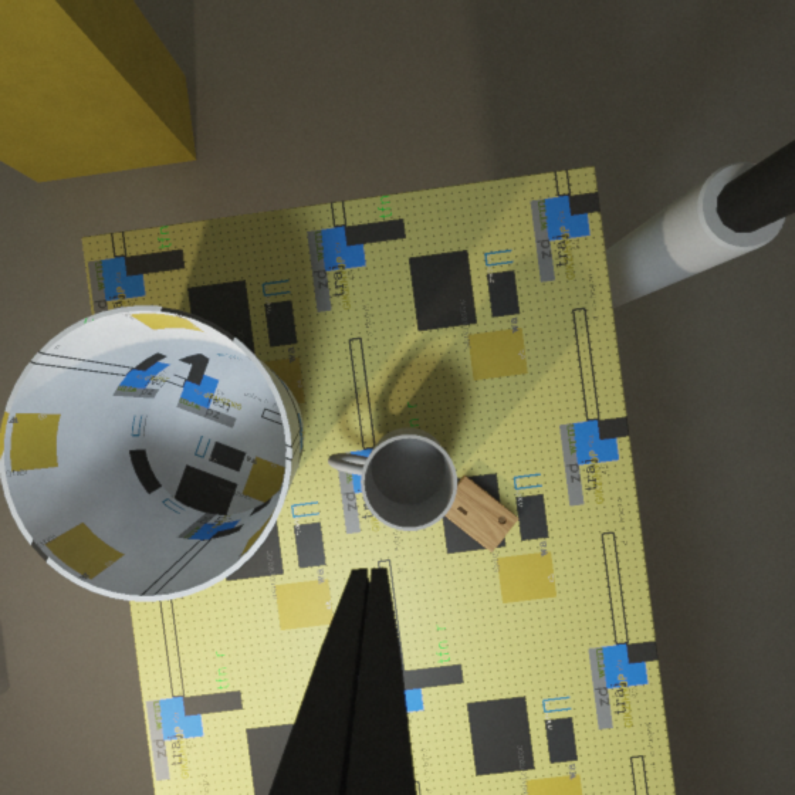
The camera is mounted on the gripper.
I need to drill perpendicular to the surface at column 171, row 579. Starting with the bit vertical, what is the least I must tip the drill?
~81 degrees
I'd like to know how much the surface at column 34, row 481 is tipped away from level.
~80 degrees
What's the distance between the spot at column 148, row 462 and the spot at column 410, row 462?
~28.0 centimetres
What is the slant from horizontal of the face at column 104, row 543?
~81 degrees
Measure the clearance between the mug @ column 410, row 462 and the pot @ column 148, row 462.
~2.7 centimetres
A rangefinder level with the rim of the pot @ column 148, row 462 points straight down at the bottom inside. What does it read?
~13.8 centimetres
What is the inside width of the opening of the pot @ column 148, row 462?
~21.4 centimetres
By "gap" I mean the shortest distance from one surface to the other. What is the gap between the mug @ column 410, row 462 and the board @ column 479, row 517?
~0.9 centimetres
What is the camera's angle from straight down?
~1 degree
